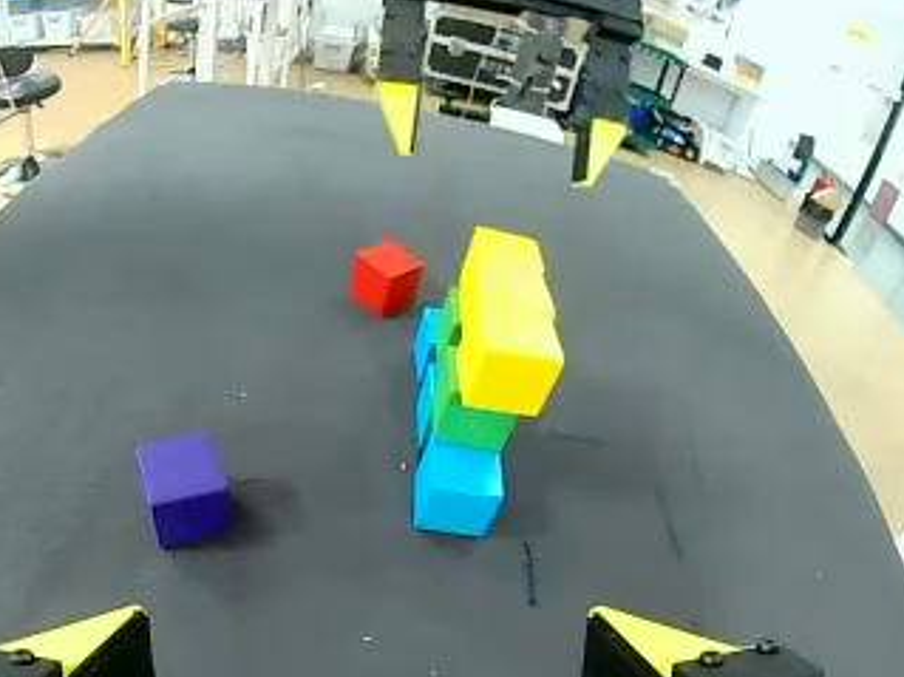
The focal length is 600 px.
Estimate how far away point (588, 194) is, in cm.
58.2
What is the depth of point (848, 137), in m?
3.456
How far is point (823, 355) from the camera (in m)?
2.108
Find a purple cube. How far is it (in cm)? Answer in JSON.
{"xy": [188, 485], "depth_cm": 20.9}
